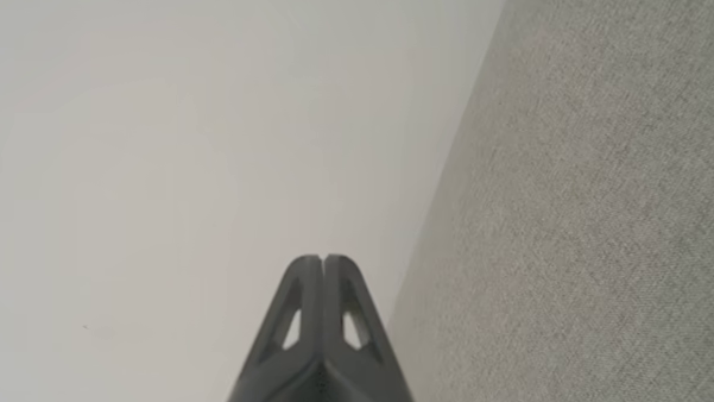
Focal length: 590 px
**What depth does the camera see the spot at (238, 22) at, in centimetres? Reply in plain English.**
The depth of the spot at (238, 22) is 48.6 cm.

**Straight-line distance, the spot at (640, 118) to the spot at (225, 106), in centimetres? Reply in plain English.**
The spot at (225, 106) lies at a distance from the spot at (640, 118) of about 37.6 cm.

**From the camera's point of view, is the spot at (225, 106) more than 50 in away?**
No

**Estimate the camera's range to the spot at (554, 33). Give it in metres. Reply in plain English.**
The estimated depth of the spot at (554, 33) from the camera is 0.295 m.

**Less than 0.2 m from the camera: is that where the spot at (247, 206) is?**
No

